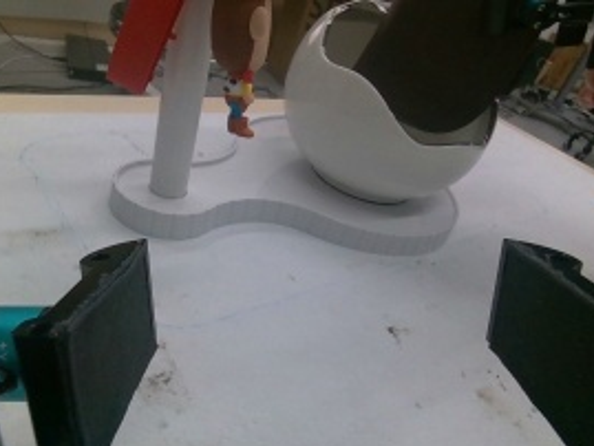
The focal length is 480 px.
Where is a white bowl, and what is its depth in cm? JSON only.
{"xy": [385, 160], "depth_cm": 27.5}
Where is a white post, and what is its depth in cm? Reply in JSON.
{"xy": [191, 49], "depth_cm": 21.5}
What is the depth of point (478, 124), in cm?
28.8
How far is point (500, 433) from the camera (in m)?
0.207
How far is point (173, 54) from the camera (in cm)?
21.6
